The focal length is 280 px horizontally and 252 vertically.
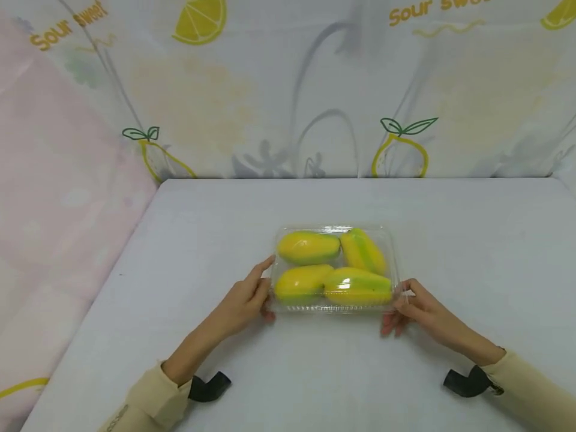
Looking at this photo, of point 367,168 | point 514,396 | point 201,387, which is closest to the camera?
point 514,396

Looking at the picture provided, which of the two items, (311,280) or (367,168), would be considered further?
(367,168)

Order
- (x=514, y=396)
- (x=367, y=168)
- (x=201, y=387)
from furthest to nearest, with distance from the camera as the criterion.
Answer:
(x=367, y=168), (x=201, y=387), (x=514, y=396)

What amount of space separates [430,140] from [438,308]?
393mm

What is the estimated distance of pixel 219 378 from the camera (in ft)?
1.37

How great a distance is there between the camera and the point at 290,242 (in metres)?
0.49

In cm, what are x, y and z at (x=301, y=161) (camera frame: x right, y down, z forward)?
(3.4, -14.3, 67.0)

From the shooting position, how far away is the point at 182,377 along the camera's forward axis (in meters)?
0.38

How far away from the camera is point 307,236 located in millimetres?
490

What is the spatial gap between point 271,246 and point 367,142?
0.33m

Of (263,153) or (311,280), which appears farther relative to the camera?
(263,153)

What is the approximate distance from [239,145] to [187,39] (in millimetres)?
226

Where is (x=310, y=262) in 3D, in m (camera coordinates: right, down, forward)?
(0.039, 0.088, 0.481)

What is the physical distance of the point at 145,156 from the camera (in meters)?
0.73

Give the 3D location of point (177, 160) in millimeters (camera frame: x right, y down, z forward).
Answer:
(-258, -146, 715)

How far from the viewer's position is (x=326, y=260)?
0.48 m

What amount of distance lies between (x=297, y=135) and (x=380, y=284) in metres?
0.39

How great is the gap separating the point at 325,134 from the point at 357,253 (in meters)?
0.30

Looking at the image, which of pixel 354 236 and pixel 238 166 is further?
pixel 238 166

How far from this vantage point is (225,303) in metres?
0.43

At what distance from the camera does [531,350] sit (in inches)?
15.28

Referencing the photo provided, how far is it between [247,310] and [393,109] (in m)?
0.48

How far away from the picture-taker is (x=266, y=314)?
1.494 ft
